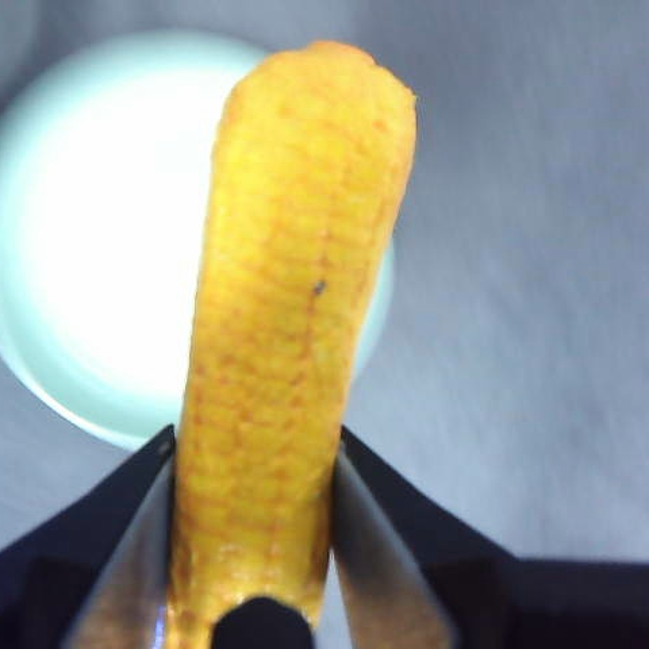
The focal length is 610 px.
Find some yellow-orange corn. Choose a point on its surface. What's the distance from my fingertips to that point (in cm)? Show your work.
Where the fingertips would meet: pixel (252, 440), depth ≈ 13.4 cm
Yellow-orange corn: pixel (313, 156), depth ≈ 9.7 cm
Forward = object depth - fingertip depth = 9.7 - 13.4 = -3.7 cm
Right of the fingertips ≈ 1.0 cm
Down from the fingertips ≈ -5.3 cm
Distance = sqrt(forward^2 + right^2 + down^2) = sqrt((-3.7)^2 + 1.0^2 + (-5.3)^2) = 6.5 cm
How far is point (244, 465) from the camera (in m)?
0.105
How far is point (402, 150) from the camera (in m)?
0.103
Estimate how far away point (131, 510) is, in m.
0.093
